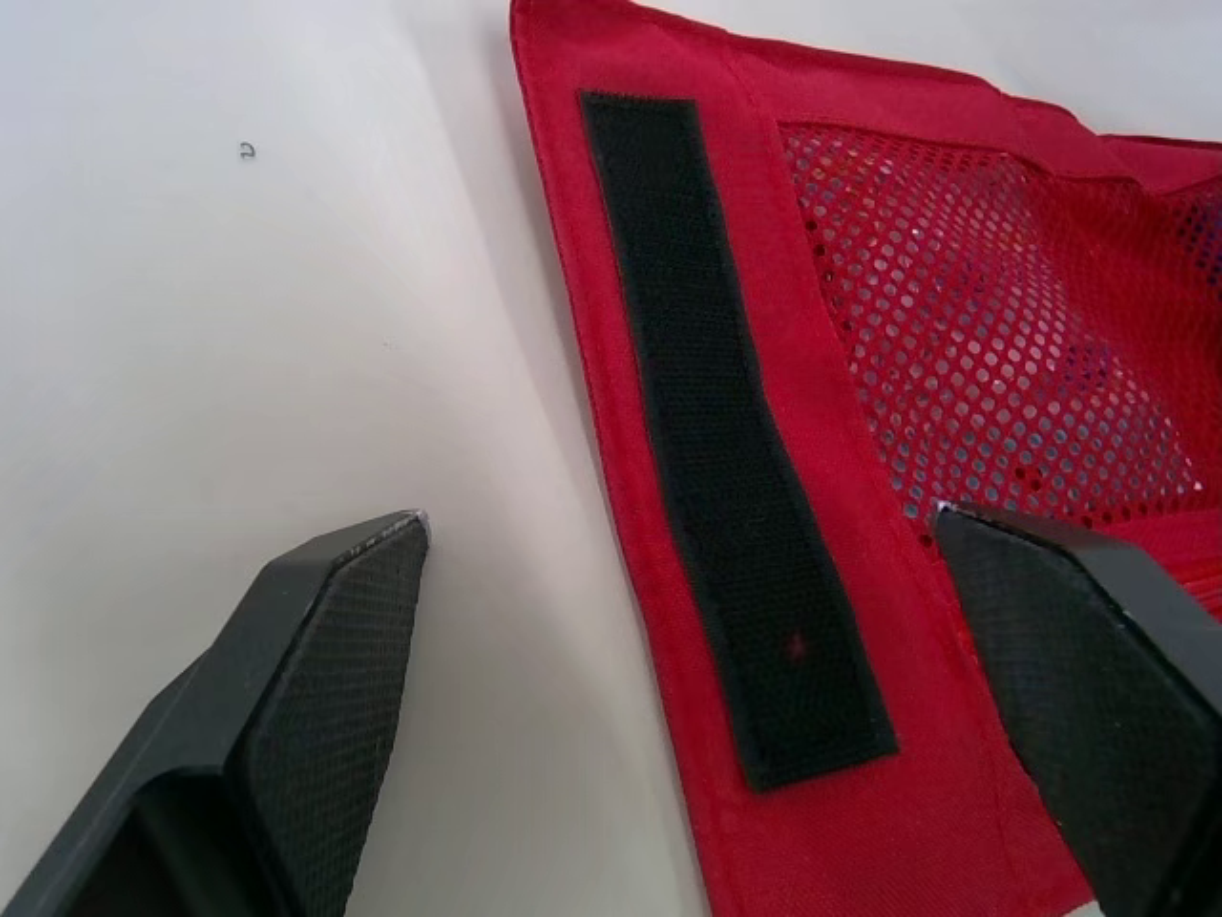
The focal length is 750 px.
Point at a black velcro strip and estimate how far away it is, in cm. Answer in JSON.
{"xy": [728, 533], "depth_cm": 10.9}
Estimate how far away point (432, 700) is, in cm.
9.2
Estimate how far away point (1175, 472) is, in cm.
15.0
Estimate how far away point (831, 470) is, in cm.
12.0
